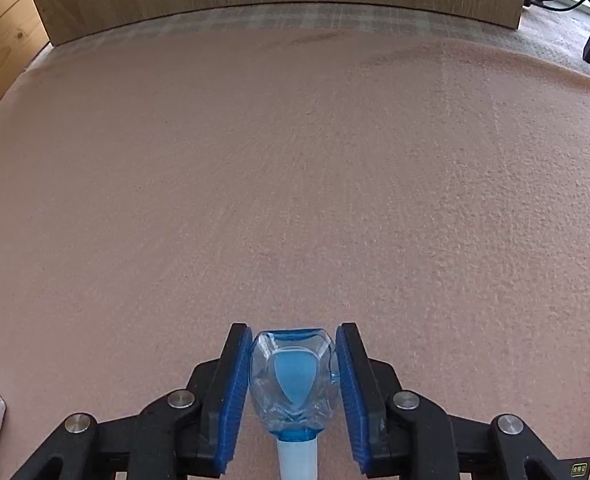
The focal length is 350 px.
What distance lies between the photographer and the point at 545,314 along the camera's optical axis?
0.432 feet

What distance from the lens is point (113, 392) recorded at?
0.472 ft

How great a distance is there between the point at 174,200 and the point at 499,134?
19.5 cm

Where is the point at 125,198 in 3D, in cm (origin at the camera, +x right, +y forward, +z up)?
(-10.2, 19.2, 2.5)

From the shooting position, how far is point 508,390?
0.121 metres

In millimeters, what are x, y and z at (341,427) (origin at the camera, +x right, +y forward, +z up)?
(19, 127, -77)

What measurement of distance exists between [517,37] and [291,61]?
20.6cm

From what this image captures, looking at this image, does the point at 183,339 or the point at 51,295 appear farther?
the point at 51,295

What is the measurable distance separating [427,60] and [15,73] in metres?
0.496

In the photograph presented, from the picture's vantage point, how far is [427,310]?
0.468 feet

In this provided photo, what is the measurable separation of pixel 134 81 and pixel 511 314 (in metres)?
0.307

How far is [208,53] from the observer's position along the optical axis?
0.805 feet

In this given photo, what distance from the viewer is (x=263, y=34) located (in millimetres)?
246

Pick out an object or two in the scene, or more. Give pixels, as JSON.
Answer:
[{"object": "small clear bottle", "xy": [293, 376]}]

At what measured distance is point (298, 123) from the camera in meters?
0.197

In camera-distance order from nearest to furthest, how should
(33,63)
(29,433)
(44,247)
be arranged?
1. (29,433)
2. (44,247)
3. (33,63)

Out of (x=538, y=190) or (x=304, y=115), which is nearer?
(x=538, y=190)

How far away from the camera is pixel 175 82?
0.235 meters
